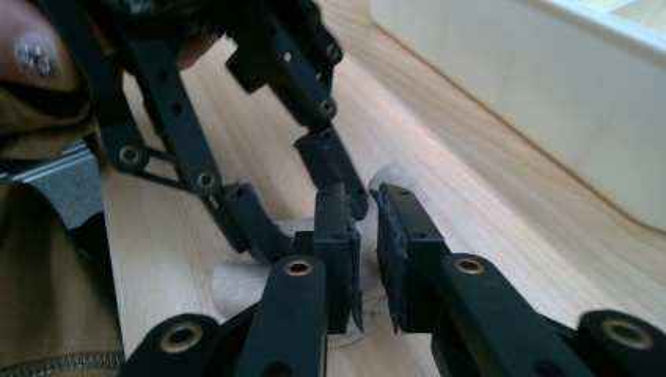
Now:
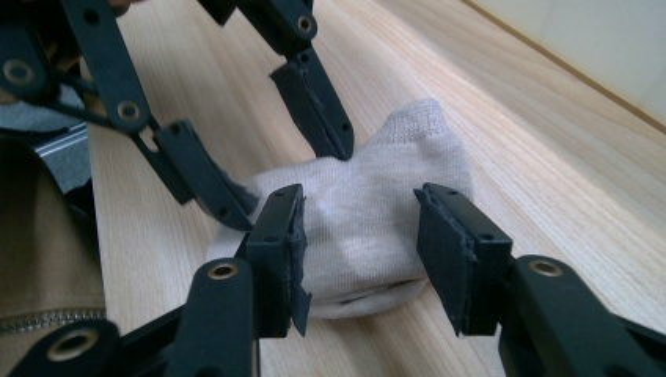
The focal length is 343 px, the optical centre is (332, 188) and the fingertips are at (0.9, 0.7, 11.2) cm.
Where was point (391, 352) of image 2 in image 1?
out of view
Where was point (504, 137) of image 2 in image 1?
[468, 194]
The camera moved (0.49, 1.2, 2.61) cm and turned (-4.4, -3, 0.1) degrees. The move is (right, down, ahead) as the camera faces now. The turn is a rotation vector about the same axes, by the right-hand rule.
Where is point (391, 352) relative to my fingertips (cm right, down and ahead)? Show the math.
Same point in image 1: out of view, so can't triangulate
Estimated depth: about 10.9 cm
Right of the camera = (x - centre x) * depth / focal length = (391 - 332) * 10.9 / 343 = 1.9 cm
Down from the camera = (y - centre y) * depth / focal length = (352 - 188) * 10.9 / 343 = 5.2 cm
From the fingertips = (right, down, depth) - fingertips = (1.9, 5.2, 10.9) - (0.9, 0.7, 11.2) = (1.0, 4.5, -0.3) cm
Between the fingers? no
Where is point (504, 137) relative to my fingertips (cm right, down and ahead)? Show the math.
Same point in image 1: (468, 194)
Lens distortion: small
Without the rotation = (468, 194) rotated by (4.4, 3, -0.1) degrees = (489, 167)
Shift in y = 167 - 137 = 30 px
Pixels from centre = 167 - 188 = -21 px
Depth = (focal length * move down - pixels from centre * move ahead) / shift = (343 * 1.2 - (-21) * 2.61) / 30 = (411.6 - (-54.81)) / 30 = 466.41 / 30 = 15.5 cm
Right of the camera = (x - centre x) * depth / focal length = (504 - 332) * 15.5 / 343 = 7.8 cm
Down from the camera = (y - centre y) * depth / focal length = (137 - 188) * 15.5 / 343 = -2.3 cm
From the fingertips = (right, down, depth) - fingertips = (7.8, -2.3, 15.5) - (0.9, 0.7, 11.2) = (6.9, -3.0, 4.3) cm
Between the fingers? no
